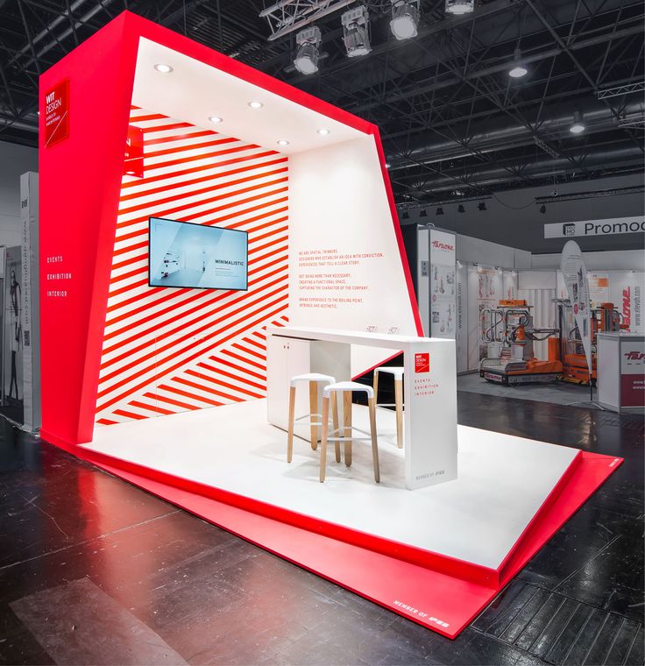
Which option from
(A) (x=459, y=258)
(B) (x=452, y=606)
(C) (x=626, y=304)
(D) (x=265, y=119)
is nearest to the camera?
(B) (x=452, y=606)

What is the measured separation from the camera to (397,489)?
3330 mm

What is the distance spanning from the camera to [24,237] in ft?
16.3

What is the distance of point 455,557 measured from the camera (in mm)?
2422

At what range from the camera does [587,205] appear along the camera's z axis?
43.1 ft

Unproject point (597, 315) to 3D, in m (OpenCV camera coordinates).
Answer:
(5.69, -0.35, 10.52)

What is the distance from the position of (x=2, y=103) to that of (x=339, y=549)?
920 cm

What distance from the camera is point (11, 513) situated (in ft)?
10.3

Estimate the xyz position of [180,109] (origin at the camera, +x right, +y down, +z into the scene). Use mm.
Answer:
(-1386, -2193, 4973)

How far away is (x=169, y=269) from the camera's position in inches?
211

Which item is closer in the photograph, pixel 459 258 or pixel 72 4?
pixel 72 4

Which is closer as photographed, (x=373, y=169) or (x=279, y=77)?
(x=373, y=169)

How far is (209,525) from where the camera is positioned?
297 cm

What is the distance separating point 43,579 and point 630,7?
9.24 meters

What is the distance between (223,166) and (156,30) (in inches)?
91.6

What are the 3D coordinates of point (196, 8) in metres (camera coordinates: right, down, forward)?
(-1.64, -4.24, 6.64)

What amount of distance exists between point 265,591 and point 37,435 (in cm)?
363

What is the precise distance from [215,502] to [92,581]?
3.25ft

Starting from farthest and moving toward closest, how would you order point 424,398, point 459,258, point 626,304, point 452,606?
point 626,304 > point 459,258 > point 424,398 > point 452,606

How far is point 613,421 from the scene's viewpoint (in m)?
6.01

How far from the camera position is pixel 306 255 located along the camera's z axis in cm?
640

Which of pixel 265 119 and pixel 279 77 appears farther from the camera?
pixel 279 77

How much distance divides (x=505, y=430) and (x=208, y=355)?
3.41m
